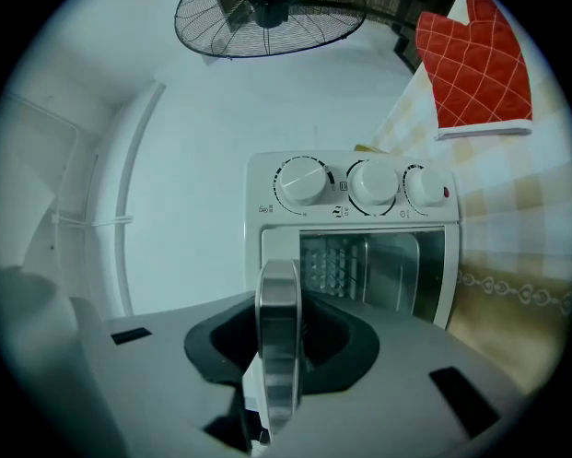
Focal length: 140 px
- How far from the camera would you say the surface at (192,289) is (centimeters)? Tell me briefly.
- I'd say 53.6 centimetres.
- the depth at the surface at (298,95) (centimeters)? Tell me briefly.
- About 50.7 centimetres from the camera.
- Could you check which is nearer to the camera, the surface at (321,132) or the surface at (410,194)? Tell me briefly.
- The surface at (410,194), I think.
